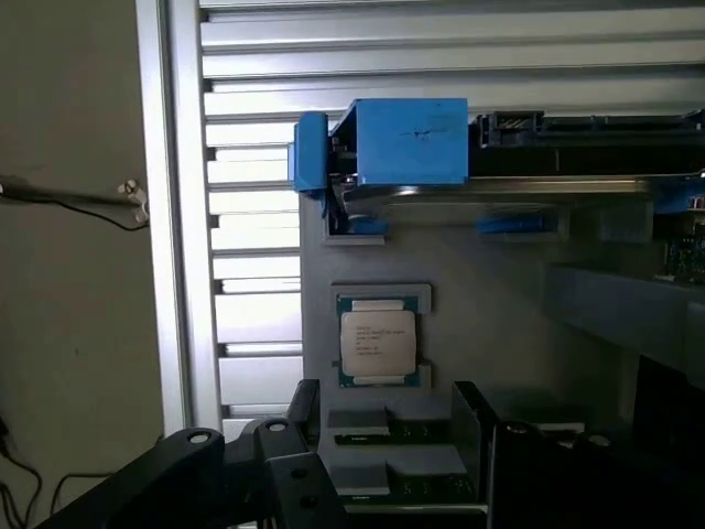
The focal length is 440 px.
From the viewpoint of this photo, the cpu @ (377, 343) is 24.5 cm away.
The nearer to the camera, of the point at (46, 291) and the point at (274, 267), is the point at (274, 267).
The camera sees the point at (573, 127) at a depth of 10.4 cm.
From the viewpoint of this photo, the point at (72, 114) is 105.2 cm away.
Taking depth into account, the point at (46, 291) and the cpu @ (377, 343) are 117.0 cm apart.
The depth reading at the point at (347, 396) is 25.9 cm.
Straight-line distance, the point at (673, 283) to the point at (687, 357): 2.9 cm.
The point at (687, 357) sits 13.5 cm from the camera.
